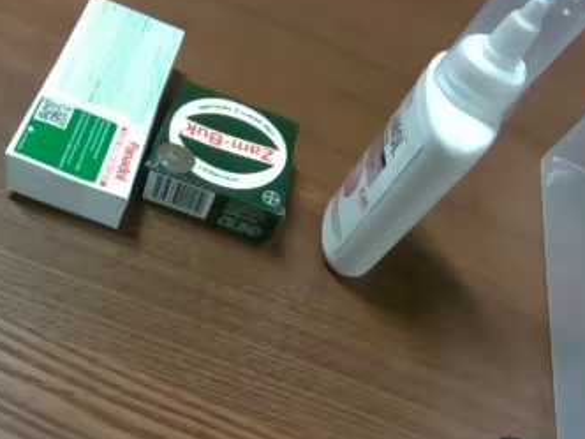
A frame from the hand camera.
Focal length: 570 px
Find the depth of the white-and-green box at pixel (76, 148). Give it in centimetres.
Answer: 23 centimetres
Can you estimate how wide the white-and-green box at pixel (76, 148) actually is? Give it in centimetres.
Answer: 5 centimetres
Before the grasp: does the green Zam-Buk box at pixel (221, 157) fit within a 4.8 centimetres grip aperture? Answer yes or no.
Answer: no
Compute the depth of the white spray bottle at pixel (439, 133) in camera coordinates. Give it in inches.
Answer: 8 inches
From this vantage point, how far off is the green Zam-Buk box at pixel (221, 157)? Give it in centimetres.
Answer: 26 centimetres
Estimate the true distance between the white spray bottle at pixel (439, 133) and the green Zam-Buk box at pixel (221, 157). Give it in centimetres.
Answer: 10 centimetres
